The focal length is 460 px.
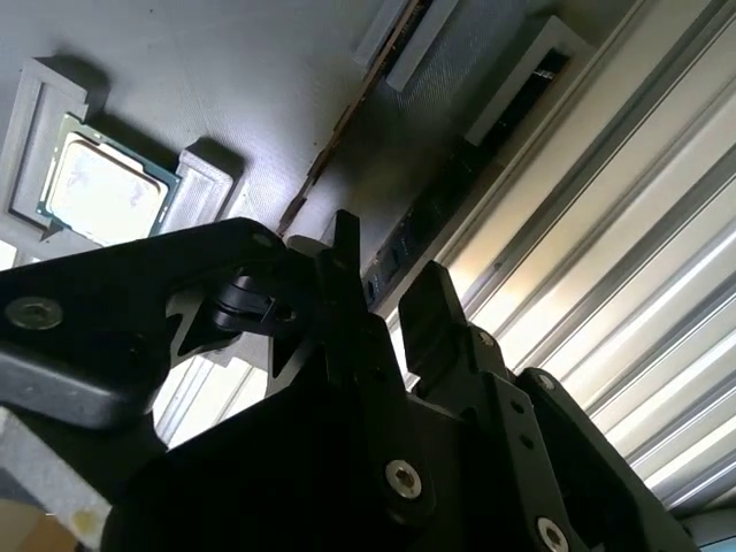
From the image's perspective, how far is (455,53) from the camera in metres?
0.131

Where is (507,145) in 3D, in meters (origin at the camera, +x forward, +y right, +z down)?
(0.124, 0.038, -0.035)

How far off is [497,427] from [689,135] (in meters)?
0.130

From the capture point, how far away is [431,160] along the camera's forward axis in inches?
5.77

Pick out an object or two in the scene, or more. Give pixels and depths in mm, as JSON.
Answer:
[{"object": "square silver chip", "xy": [97, 184], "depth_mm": 141}]

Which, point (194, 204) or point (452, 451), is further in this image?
point (194, 204)

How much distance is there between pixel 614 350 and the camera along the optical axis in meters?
0.189

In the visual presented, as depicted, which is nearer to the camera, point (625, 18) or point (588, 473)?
point (588, 473)

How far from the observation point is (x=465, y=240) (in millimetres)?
168

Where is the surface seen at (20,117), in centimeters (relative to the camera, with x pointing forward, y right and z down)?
(13.4, -10.3, -4.7)

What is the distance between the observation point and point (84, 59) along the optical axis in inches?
5.28

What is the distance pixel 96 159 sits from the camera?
13.7 centimetres

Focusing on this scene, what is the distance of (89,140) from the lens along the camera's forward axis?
0.136m

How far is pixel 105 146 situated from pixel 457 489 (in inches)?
5.35

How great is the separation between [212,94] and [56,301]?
0.300ft

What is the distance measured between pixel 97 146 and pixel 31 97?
0.021m

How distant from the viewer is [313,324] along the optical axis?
10.2 cm

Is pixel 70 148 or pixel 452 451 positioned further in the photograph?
pixel 70 148
